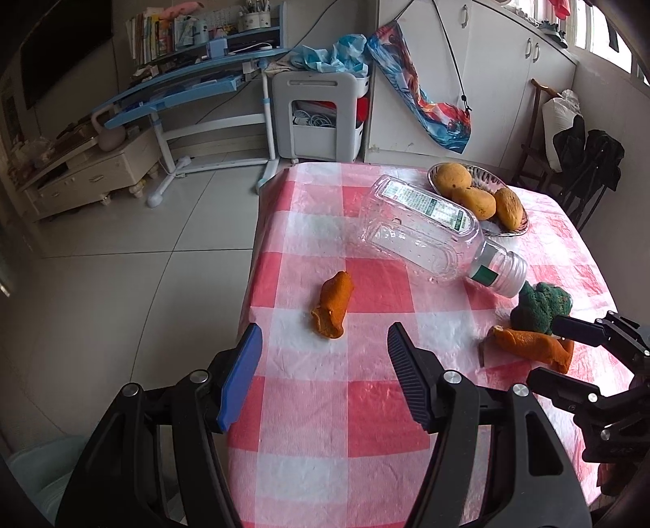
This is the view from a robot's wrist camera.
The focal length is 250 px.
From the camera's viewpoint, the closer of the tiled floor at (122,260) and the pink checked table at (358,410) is the pink checked table.
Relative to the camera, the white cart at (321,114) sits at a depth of 92.2 cm.
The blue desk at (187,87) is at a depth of 58.0 cm.
